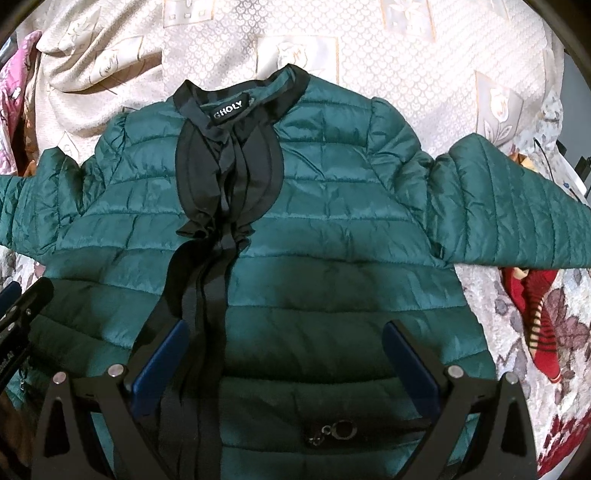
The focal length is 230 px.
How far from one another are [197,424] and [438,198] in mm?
260

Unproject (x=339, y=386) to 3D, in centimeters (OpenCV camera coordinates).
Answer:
(2.5, 8.1, 11.0)

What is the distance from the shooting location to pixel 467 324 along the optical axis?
5.26 inches

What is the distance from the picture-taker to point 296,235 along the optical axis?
197 millimetres

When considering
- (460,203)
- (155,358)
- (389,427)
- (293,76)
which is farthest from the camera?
(293,76)

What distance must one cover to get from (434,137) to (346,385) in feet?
1.050

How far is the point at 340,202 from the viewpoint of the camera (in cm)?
22.5

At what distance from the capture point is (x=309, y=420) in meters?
0.096

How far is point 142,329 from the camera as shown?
117mm

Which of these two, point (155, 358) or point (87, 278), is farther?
point (87, 278)

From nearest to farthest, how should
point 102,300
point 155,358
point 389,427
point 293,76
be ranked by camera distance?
point 155,358 → point 389,427 → point 102,300 → point 293,76

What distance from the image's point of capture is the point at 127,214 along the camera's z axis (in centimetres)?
21.0

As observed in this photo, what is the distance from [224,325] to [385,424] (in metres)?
0.115

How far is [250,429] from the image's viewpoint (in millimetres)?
92

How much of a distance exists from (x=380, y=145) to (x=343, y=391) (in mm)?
247

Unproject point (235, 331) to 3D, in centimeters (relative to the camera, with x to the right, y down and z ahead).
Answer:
(-3.7, 5.6, 13.3)

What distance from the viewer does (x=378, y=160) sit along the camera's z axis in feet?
0.801

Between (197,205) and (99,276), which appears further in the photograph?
(197,205)

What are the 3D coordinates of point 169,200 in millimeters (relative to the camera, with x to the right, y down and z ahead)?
(-135, -44, 223)

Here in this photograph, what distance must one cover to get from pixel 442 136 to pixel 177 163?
34.5 cm

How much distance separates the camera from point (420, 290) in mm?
157

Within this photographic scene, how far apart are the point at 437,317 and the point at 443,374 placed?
0.095m

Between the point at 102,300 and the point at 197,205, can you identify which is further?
the point at 197,205
